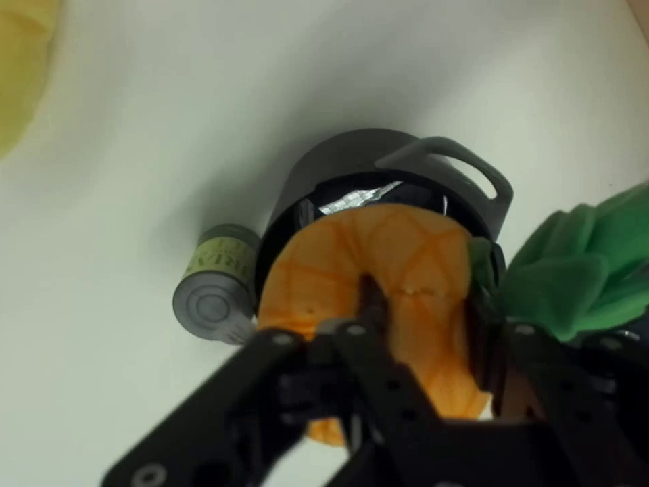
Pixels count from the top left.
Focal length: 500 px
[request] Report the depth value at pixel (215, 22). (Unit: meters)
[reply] Around 0.262 meters.
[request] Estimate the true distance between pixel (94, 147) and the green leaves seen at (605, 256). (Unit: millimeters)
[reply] 269 millimeters
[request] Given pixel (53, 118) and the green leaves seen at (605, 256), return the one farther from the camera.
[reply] That's pixel (53, 118).
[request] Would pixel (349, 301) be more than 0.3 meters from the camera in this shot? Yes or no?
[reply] no
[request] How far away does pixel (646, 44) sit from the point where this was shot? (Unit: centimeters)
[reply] The depth is 26.8 centimeters.
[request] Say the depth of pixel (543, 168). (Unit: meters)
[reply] About 0.299 meters.
